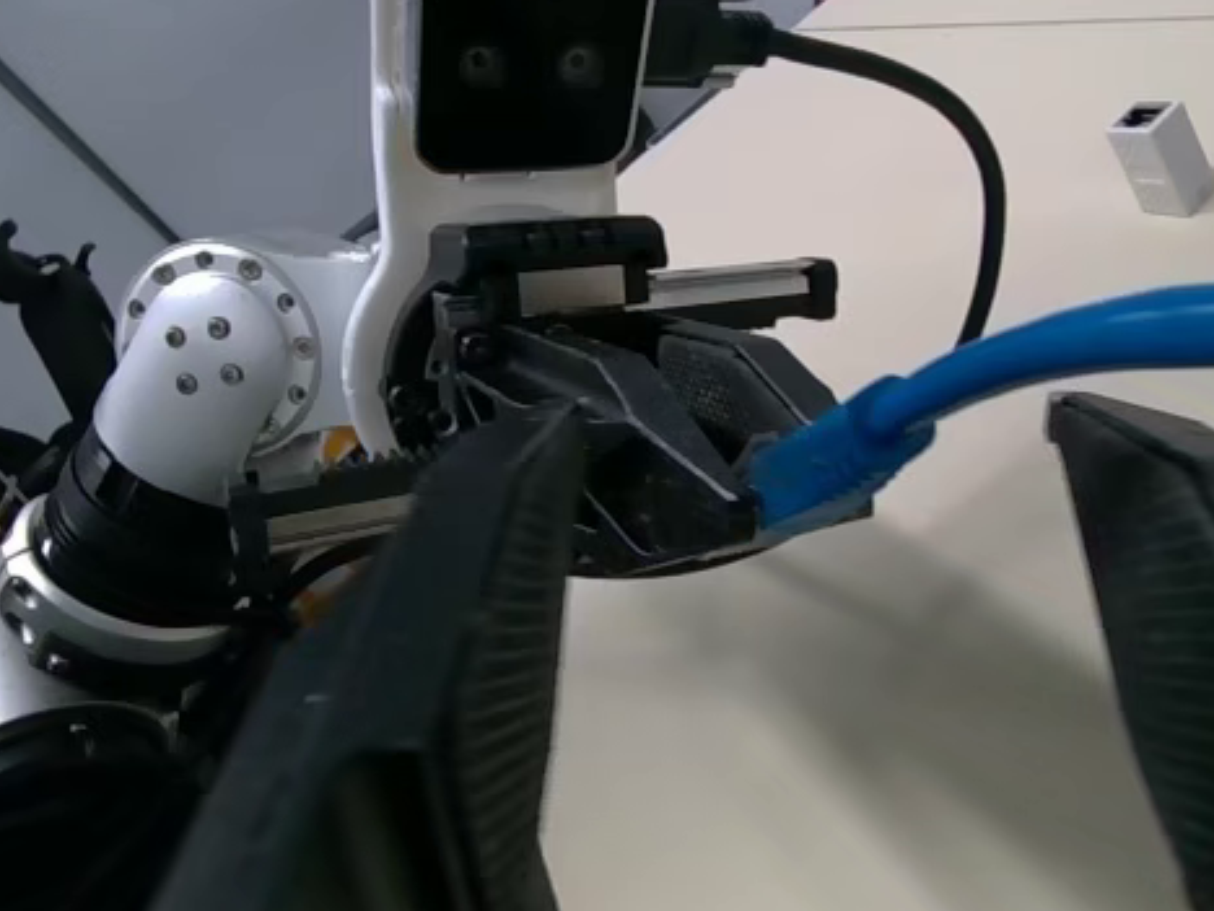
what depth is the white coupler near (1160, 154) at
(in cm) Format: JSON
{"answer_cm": 31.0}
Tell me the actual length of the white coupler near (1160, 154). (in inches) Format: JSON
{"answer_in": 1.5}
